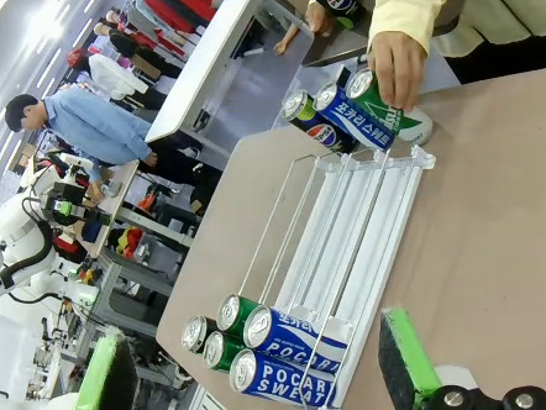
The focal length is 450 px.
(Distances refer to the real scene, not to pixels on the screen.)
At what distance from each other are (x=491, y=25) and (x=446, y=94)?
0.602ft

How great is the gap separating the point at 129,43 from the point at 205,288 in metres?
3.679

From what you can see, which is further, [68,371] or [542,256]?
[68,371]

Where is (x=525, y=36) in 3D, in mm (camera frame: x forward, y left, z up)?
(656, -434, 293)

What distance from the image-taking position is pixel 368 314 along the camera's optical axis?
56.3cm

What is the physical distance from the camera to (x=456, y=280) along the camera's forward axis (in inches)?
18.99

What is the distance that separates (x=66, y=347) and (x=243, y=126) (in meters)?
2.182

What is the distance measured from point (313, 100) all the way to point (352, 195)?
16.2 centimetres

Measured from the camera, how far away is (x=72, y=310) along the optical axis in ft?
8.647

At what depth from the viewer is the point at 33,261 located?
33.52 inches

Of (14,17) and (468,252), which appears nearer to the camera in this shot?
(468,252)

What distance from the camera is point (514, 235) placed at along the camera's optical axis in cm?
44.3

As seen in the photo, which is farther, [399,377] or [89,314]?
[89,314]

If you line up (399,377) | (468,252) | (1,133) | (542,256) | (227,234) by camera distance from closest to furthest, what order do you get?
(399,377), (542,256), (468,252), (227,234), (1,133)

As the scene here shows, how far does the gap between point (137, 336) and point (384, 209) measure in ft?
8.366

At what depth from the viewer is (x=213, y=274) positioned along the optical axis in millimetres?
1003

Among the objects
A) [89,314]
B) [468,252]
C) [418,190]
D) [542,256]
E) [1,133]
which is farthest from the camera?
[1,133]

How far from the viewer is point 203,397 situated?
1.077 m

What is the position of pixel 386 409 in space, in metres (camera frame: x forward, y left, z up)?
(0.479, -0.131, -0.239)

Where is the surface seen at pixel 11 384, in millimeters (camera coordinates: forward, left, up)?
(2268, 1596, -1083)

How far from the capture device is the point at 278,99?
3357mm

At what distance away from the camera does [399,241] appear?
0.582 metres

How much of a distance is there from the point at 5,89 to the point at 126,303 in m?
2.590
